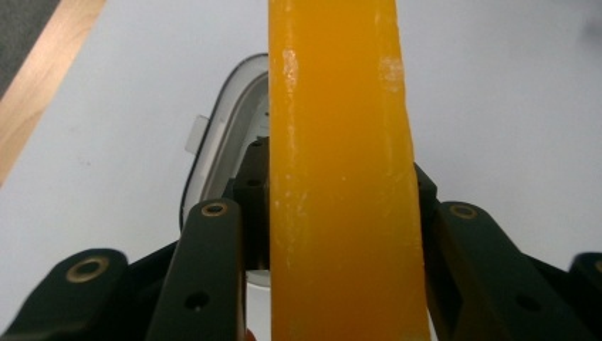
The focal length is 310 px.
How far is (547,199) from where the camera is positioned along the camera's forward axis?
0.204 metres

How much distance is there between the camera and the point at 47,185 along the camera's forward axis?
22.6cm

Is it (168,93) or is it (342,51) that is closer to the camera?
(342,51)

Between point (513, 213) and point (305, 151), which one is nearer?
point (305, 151)

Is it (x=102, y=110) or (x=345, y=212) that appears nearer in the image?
(x=345, y=212)

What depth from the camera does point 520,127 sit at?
0.214 m

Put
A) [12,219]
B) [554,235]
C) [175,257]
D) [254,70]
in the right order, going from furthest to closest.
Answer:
[12,219] → [554,235] → [254,70] → [175,257]

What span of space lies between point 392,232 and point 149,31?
0.262m

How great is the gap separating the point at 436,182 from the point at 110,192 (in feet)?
0.760

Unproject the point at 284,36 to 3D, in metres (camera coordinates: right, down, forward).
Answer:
(-0.004, -0.035, 0.080)

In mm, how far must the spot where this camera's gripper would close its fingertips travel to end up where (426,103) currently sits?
148

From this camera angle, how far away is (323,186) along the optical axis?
7.2 cm

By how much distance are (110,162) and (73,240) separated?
0.060 metres

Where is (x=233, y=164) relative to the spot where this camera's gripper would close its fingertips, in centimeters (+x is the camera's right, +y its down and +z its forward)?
(-4.5, 0.1, 7.8)

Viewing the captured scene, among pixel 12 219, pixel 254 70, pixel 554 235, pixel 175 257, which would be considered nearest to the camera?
pixel 175 257

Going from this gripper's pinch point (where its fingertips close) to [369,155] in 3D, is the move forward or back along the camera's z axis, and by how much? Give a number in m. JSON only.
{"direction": "back", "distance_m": 0.034}

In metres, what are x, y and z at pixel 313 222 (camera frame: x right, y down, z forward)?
(0.003, 0.012, 0.071)

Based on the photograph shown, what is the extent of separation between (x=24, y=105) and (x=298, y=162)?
0.309 m

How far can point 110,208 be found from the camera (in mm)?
220

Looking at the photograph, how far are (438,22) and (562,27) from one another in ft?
0.297

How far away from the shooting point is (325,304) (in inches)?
2.67

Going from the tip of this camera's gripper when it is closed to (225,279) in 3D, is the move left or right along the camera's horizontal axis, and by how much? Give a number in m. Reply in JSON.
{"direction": "left", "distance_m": 0.019}

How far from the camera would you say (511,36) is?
0.226 meters

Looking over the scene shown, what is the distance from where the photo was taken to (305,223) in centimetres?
7.1

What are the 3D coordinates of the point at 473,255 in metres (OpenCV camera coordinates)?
(0.035, 0.017, 0.062)

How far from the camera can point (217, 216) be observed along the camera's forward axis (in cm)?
7.4
